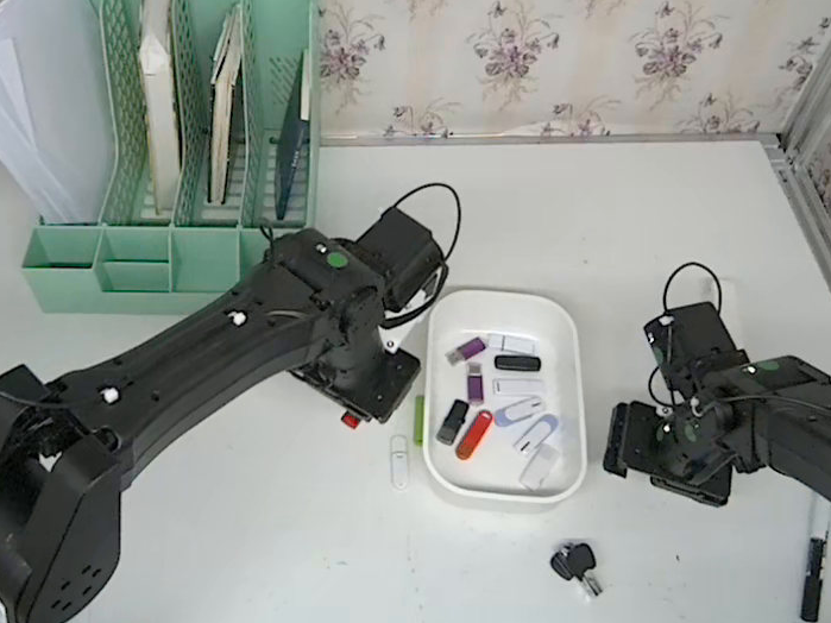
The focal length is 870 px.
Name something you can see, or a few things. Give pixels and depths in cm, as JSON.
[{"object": "lilac white swivel usb", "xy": [505, 415], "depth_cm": 95.6}, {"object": "red usb stick", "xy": [467, 444], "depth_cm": 93.6}, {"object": "white storage box", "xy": [504, 404], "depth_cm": 96.3}, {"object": "dark grey usb drive", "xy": [455, 413], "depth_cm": 95.5}, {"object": "lilac white usb drive", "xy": [528, 442], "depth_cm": 93.1}, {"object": "white paper stack", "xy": [30, 77], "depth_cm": 96.6}]
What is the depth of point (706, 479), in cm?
79.8
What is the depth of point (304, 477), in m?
0.917
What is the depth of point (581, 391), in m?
0.907
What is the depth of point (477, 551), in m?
0.870
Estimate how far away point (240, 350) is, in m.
0.545
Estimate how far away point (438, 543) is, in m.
0.877
